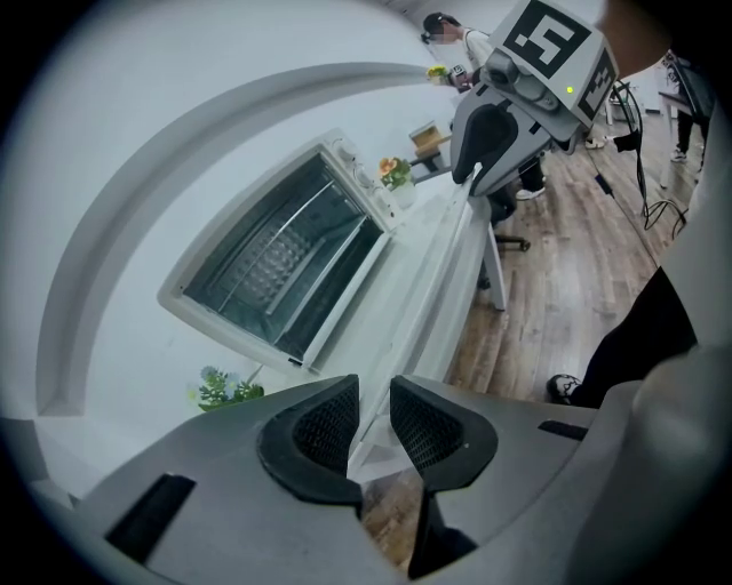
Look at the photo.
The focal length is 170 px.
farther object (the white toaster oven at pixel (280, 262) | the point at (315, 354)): white toaster oven at pixel (280, 262)
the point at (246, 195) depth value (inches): 7.5
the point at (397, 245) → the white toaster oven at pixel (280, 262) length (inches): 12.8
